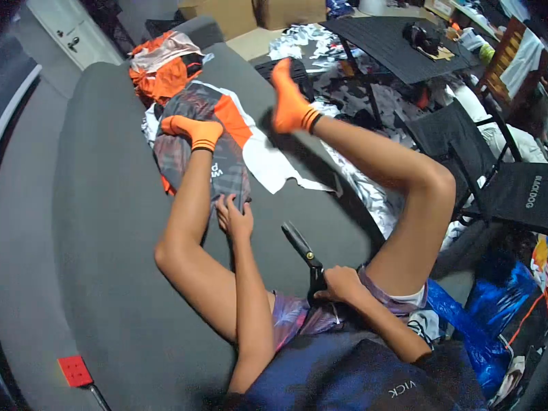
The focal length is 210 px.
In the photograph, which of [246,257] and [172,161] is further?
[172,161]

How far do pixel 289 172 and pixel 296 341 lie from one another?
0.43 metres

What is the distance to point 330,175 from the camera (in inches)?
22.15

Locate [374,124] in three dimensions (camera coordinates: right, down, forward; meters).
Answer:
(0.558, -0.453, 1.008)

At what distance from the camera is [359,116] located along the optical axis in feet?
3.35

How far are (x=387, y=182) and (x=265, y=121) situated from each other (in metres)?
0.41

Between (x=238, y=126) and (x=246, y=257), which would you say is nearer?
(x=246, y=257)

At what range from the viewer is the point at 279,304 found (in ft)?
1.48

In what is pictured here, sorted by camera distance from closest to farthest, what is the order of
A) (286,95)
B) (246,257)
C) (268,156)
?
(246,257) → (286,95) → (268,156)

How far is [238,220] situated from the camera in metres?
0.52

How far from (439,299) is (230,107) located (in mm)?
930

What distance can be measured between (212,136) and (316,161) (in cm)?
33.8

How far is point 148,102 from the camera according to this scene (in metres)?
0.74

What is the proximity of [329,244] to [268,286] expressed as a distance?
0.19 metres

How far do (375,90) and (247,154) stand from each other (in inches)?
38.46

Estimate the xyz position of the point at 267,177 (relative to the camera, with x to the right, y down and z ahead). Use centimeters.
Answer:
(-2.0, -8.0, 59.3)

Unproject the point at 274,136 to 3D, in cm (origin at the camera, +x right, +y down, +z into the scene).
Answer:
(0.1, -20.8, 61.0)

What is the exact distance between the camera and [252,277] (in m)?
0.42

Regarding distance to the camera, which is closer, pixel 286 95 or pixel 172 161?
pixel 286 95

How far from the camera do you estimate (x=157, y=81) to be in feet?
2.22

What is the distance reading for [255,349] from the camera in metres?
0.32

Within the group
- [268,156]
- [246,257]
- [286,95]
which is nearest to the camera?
[246,257]

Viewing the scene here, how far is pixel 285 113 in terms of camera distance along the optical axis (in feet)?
1.71
